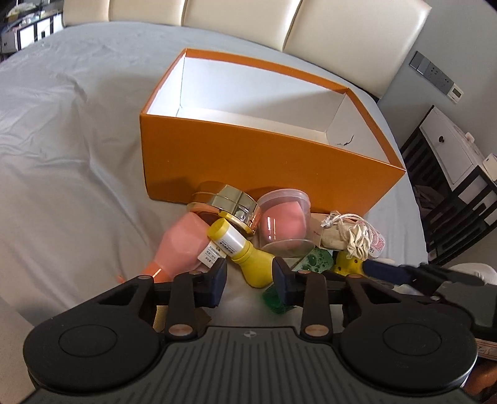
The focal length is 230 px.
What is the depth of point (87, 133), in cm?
29.5
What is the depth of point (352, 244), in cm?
21.4
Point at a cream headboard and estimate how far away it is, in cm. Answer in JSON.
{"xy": [361, 41], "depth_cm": 65.8}
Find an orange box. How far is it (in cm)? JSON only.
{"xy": [295, 110], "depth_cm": 40.5}
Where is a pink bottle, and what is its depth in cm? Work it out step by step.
Pixel: (185, 240)
Endpoints: (161, 240), (199, 262)
Size in pixels = √((199 - 161)² + (262 - 240)²) = 44 px
True size ≈ 4.2 cm
Depth = focal length · true size / size in pixels = 230 · 4.2 / 44 = 22.0 cm
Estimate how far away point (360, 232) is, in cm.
22.0
